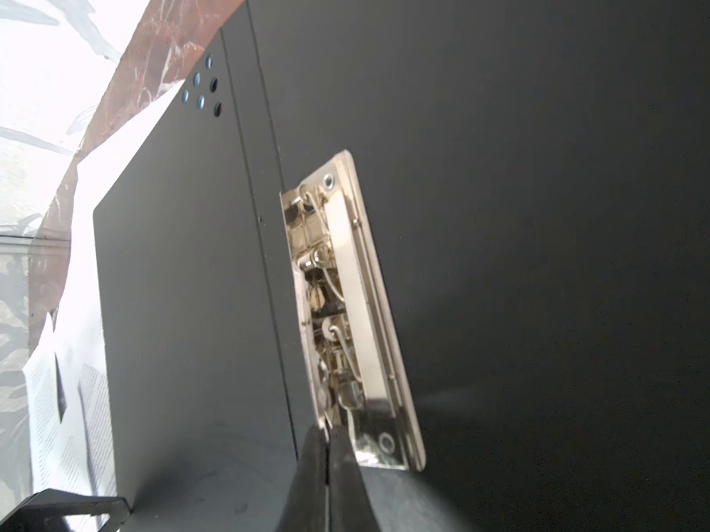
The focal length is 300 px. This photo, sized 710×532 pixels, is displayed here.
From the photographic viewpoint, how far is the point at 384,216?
0.10 metres

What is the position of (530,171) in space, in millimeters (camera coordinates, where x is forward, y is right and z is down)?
(79, 43, -22)

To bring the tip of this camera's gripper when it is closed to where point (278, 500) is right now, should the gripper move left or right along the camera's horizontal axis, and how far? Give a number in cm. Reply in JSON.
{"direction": "left", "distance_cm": 2.2}

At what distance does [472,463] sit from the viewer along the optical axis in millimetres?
85

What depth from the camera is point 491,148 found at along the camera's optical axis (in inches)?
3.33

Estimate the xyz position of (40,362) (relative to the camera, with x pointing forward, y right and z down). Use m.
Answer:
(0.439, -0.518, 0.149)

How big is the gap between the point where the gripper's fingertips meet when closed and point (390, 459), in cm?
2.3

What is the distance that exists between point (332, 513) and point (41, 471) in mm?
666

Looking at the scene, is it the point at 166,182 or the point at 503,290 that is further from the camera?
the point at 166,182

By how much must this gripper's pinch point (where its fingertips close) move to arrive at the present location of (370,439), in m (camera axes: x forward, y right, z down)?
(0.006, 0.016, 0.003)

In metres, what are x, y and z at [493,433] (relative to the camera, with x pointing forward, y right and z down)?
(0.082, 0.035, 0.041)

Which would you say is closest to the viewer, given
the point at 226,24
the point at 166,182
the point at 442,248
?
the point at 442,248

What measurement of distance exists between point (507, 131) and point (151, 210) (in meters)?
0.22

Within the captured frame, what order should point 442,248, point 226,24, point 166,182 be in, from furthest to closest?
point 166,182, point 226,24, point 442,248

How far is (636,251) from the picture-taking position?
0.07 m

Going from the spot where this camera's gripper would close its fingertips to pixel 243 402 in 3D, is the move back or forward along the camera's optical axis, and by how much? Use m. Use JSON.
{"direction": "forward", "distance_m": 0.047}

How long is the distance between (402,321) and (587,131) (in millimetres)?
63

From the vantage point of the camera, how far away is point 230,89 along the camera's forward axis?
5.98 inches

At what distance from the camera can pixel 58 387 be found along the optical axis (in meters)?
0.37

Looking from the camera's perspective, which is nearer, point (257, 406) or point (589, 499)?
point (589, 499)

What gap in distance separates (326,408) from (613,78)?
11.6cm

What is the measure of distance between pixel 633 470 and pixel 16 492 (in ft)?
3.08

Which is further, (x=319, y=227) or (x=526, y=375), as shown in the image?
(x=319, y=227)

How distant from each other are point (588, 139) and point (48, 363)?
2.093 feet

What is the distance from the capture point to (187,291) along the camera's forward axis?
173 millimetres

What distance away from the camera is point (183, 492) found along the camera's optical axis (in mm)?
171

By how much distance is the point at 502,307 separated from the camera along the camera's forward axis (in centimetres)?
8.2
